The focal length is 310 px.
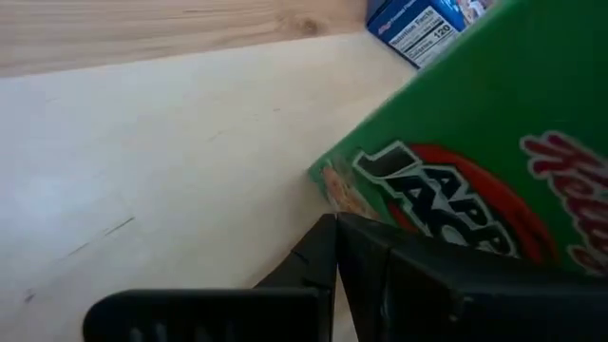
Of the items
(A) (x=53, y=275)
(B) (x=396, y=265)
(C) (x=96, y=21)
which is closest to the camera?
(B) (x=396, y=265)

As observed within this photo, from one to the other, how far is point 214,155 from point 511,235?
0.335ft

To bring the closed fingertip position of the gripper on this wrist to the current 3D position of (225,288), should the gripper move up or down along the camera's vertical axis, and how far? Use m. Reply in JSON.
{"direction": "down", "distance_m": 0.022}

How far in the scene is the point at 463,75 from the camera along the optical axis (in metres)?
0.072

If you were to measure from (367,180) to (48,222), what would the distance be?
99mm

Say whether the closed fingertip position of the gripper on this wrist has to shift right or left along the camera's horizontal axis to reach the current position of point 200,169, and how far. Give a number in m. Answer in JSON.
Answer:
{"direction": "left", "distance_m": 0.050}

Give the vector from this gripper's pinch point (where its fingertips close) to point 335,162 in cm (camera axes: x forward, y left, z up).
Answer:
(1.3, -0.1, 2.3)

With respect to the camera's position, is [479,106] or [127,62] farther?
[127,62]

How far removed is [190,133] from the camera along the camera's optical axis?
0.119 m

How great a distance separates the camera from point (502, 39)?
6.3 centimetres

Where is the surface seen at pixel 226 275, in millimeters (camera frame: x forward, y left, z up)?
(111, 29, -37)

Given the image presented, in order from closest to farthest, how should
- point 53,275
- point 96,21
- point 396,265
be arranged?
1. point 396,265
2. point 53,275
3. point 96,21

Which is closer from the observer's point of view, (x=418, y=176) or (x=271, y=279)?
(x=271, y=279)

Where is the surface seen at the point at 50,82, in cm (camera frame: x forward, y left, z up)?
(9.6, 8.1, 2.9)

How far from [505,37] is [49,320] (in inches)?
5.04

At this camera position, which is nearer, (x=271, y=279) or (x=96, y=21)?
(x=271, y=279)

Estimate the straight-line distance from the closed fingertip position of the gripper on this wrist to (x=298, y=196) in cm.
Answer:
3.4

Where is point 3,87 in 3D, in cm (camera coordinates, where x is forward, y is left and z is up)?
(8.9, 8.8, 2.5)

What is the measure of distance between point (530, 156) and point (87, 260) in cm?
11.9

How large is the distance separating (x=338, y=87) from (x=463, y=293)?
0.158 m

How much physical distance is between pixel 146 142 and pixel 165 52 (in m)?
0.040

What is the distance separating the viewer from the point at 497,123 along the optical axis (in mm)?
71

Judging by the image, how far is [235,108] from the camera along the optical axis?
13.4 cm

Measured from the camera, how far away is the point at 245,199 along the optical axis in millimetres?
124

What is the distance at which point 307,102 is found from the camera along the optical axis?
0.161 m

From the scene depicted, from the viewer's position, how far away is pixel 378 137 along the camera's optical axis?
0.327 feet

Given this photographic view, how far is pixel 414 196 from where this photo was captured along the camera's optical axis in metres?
0.097
